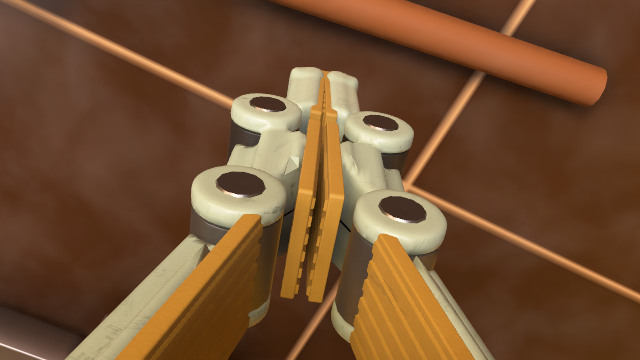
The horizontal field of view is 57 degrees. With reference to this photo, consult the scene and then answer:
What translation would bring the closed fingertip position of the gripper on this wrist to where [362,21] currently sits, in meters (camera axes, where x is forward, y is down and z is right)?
(0.039, -0.049, 0.019)

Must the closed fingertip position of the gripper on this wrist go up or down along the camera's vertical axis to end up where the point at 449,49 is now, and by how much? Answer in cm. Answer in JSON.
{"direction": "up", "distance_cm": 3.9}

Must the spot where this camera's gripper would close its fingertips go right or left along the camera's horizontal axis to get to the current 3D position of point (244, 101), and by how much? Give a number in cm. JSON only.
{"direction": "left", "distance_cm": 2.1}

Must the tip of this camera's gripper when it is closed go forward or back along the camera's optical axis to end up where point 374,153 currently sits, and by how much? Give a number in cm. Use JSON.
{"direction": "back", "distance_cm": 4.2}

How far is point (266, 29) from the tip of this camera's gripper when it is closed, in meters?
0.081

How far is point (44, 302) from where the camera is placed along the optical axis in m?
0.341

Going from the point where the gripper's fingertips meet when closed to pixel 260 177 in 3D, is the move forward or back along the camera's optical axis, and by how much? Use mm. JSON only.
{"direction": "back", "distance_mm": 71}

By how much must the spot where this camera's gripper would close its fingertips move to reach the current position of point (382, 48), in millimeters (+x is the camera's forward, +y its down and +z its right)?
(62, -43, 29)

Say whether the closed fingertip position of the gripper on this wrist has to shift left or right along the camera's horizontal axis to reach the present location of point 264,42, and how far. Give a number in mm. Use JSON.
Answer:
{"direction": "left", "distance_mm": 24}

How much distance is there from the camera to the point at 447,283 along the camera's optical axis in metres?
0.327

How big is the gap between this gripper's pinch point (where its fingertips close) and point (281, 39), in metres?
0.079

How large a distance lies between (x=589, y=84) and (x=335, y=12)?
113 millimetres

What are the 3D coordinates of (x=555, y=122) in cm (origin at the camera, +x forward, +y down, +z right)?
(28.1, -2.7, 11.2)

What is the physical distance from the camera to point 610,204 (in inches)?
11.84

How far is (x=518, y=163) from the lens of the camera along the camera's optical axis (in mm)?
291

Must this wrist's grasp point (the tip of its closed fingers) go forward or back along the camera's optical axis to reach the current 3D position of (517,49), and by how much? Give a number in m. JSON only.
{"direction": "forward", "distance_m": 0.045}

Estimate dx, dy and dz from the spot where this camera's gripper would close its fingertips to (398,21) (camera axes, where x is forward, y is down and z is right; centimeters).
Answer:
(3.8, -4.9, 3.3)

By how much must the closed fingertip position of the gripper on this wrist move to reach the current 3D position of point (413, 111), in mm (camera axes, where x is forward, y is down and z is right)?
(75, -16, 45)
